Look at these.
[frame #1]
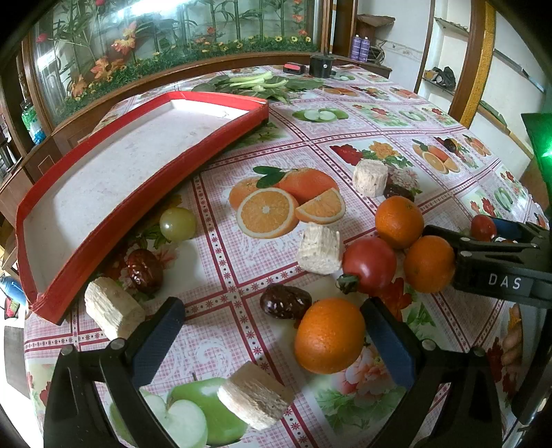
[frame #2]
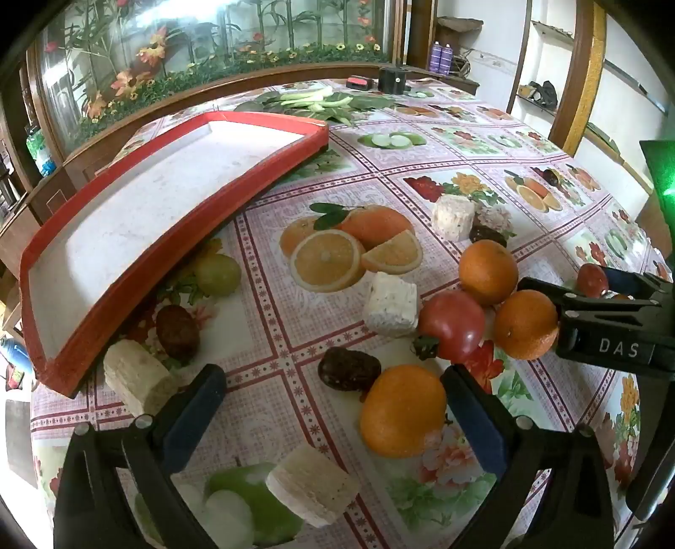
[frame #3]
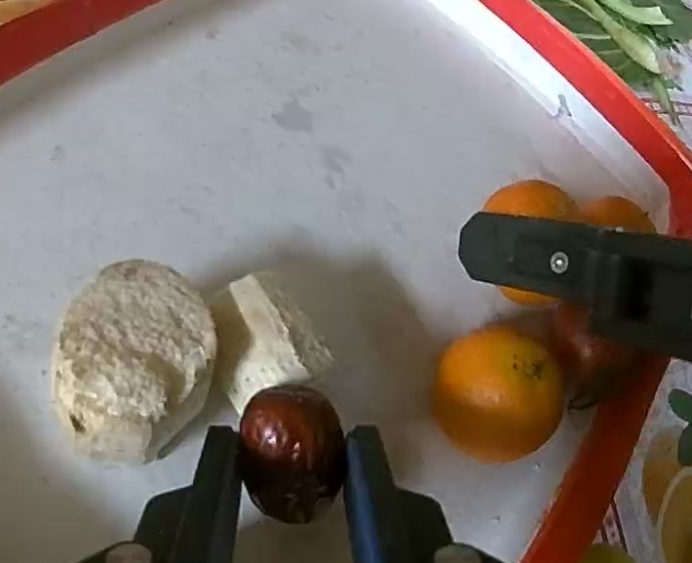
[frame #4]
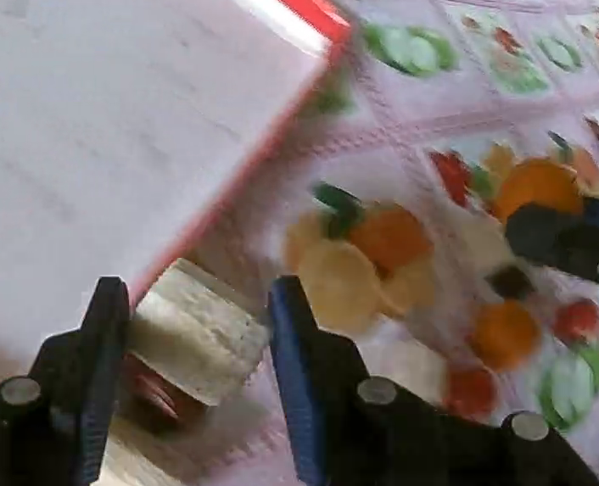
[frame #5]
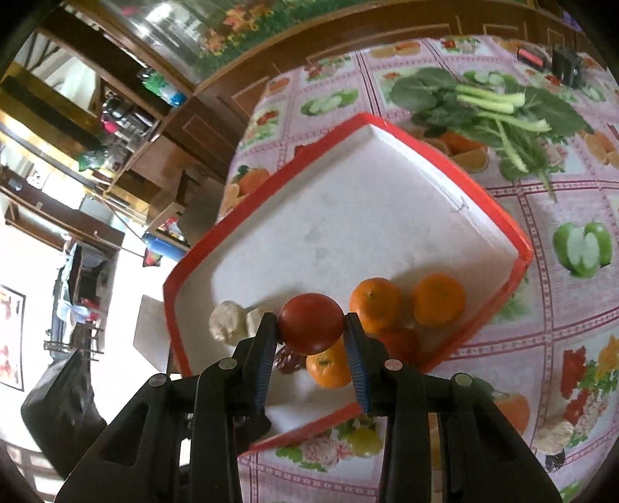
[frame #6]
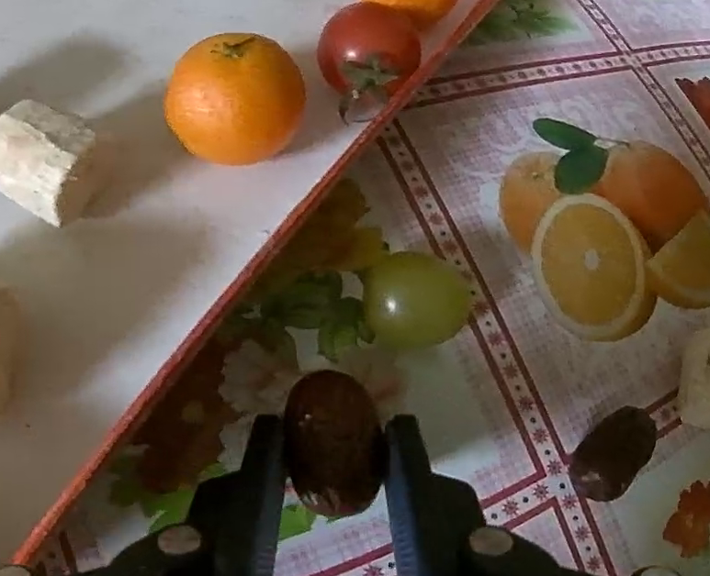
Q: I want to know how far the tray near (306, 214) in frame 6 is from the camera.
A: 11.2 centimeters.
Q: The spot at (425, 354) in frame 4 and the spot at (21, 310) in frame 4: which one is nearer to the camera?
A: The spot at (21, 310) in frame 4.
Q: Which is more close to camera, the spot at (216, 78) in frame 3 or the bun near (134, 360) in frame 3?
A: The bun near (134, 360) in frame 3.
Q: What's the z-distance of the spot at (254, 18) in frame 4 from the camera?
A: 28.1 centimeters.
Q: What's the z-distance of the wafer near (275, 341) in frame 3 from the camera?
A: 12.6 centimeters.
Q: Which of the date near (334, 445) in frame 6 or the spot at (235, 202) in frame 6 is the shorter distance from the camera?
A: The date near (334, 445) in frame 6.
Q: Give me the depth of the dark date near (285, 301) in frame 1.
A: 9.9 centimeters.
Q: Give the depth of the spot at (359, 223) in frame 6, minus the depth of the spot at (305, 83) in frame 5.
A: -16.5 centimeters.
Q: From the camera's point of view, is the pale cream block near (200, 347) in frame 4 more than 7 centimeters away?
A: Yes.
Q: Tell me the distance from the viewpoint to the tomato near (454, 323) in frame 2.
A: 9.9 centimeters.
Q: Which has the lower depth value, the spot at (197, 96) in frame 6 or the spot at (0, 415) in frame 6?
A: The spot at (0, 415) in frame 6.
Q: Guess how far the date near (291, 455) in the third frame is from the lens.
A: 11.1 centimeters.
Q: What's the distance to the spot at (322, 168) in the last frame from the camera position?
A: 14.8 centimeters.
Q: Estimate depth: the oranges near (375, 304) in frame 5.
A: 13.7 centimeters.
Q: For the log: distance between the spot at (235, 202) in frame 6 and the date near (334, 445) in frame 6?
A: 6.6 centimeters.
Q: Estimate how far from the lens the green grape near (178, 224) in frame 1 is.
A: 12.3 centimeters.
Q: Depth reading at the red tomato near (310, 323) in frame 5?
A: 10.5 centimeters.
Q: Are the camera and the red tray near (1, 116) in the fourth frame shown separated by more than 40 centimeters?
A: No.
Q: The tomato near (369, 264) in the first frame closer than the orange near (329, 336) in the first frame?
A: No.
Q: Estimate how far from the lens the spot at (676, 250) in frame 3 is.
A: 7.9 centimeters.
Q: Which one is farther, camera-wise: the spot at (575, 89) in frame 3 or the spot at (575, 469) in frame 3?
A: The spot at (575, 89) in frame 3.
